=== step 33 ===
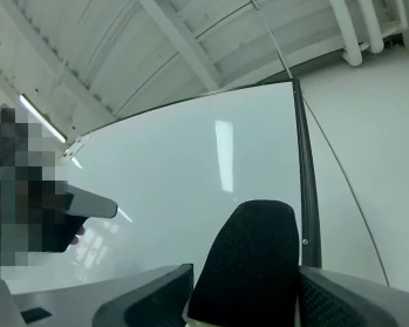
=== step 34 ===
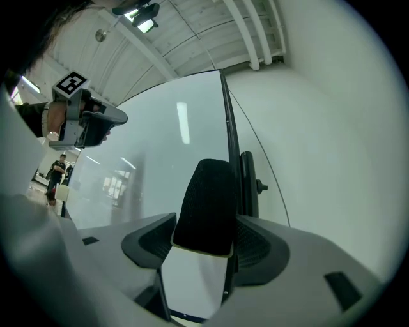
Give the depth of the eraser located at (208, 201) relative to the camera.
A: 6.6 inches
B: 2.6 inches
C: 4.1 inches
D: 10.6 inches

C

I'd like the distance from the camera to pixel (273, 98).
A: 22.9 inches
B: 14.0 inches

A

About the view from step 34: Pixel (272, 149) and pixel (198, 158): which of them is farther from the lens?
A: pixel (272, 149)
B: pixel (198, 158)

A

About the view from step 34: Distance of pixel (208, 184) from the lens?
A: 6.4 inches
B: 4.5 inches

B

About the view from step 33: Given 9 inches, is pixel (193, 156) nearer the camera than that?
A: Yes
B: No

B

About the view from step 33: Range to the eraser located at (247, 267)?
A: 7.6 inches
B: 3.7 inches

B

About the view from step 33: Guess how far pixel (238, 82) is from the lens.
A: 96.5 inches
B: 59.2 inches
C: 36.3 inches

B

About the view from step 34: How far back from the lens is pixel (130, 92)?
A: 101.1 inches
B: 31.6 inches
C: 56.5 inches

C

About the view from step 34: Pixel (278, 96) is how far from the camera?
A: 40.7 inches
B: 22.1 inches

B

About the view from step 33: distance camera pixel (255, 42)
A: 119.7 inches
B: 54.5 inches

B

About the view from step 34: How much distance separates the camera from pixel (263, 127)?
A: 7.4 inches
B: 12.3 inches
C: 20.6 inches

C

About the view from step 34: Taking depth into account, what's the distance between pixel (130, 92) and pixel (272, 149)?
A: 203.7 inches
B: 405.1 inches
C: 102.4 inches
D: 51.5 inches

C

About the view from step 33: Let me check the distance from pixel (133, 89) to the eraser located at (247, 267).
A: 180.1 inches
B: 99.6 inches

B

